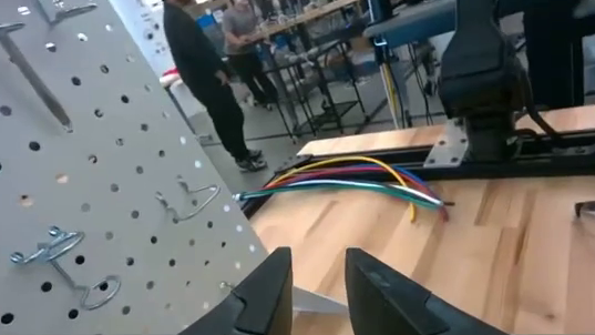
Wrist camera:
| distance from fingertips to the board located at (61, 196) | 7.9 in |
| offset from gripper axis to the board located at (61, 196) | 6.2 in to the left, 0.9 in down |
